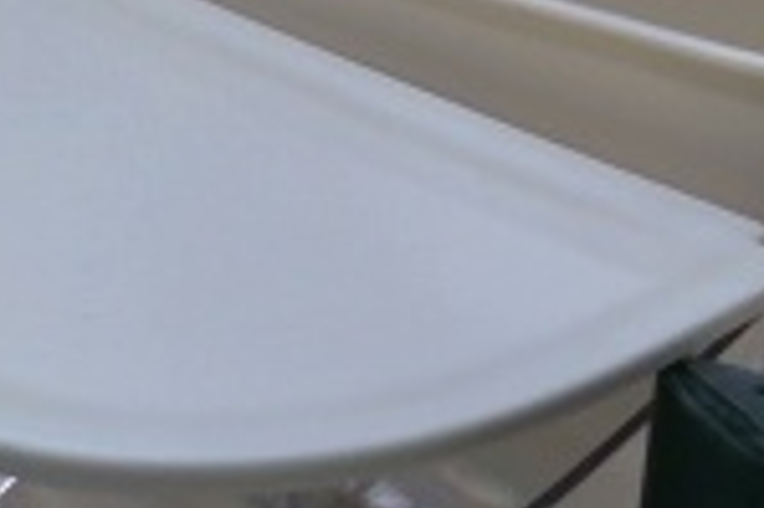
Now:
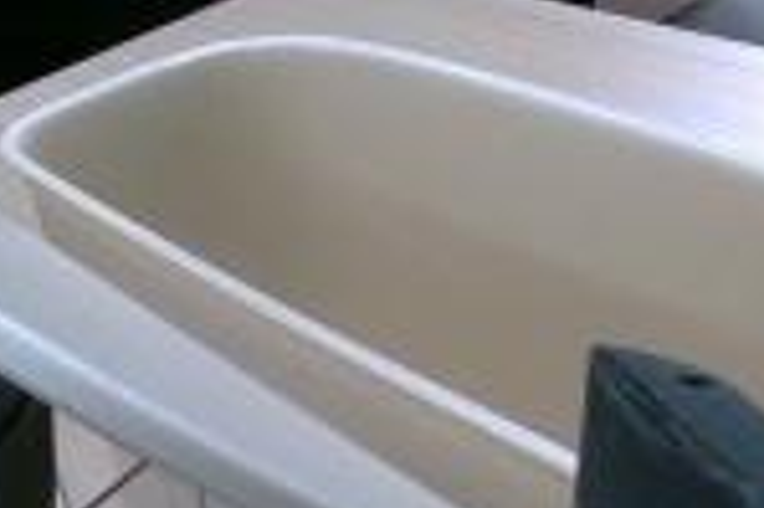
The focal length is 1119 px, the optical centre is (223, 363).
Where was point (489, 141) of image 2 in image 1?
out of view
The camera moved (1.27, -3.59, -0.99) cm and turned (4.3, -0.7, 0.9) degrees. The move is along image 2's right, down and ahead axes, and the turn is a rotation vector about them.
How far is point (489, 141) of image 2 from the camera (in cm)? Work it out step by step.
In image 1: out of view, so can't triangulate
Depth by eye ≈ 21.2 cm
